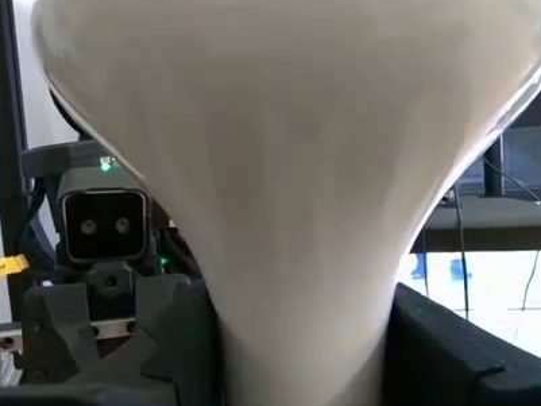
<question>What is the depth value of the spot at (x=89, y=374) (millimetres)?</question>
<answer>60 millimetres</answer>
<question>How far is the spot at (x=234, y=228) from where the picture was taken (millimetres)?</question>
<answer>70 millimetres</answer>
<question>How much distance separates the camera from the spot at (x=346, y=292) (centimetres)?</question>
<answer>7.2 centimetres</answer>
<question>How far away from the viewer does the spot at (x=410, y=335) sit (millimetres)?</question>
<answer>77 millimetres</answer>
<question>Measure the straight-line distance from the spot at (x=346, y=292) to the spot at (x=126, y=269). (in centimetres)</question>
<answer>18.6 centimetres</answer>
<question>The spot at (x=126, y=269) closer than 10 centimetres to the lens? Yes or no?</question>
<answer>No</answer>
